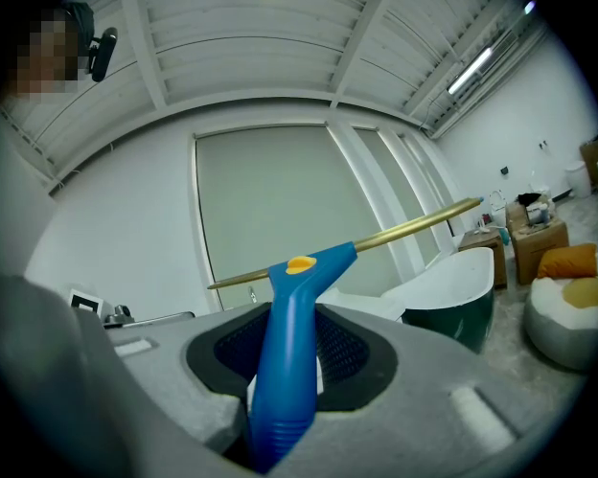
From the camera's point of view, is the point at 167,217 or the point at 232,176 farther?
the point at 232,176

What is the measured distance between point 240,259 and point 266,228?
295 millimetres

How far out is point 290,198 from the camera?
3.813ft

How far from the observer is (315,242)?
1.117 m

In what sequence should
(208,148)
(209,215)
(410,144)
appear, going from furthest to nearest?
(410,144) → (208,148) → (209,215)

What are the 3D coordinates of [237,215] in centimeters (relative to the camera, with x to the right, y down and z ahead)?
(-46.6, -18.0, 103.3)

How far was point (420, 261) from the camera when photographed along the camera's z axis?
1.123 m

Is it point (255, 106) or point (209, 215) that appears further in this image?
point (255, 106)

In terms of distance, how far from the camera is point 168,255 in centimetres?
70.4

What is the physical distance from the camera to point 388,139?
1.660 metres

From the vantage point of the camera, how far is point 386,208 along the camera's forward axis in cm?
120.7

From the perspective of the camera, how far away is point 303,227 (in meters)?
1.125

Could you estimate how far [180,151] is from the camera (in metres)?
0.869

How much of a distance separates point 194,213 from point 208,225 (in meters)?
0.139

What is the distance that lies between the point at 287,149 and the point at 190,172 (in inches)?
35.85

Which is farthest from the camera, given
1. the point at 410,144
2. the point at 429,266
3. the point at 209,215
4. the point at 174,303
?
the point at 410,144

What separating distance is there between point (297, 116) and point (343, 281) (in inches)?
68.91

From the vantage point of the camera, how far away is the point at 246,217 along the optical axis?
1045mm

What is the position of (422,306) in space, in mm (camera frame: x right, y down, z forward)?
(600, 330, 547)

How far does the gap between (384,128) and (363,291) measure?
2.252 meters

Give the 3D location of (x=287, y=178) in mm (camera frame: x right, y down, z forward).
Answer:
(-104, -528, 1203)

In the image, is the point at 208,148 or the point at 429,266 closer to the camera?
the point at 208,148

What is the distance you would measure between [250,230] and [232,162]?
671 millimetres
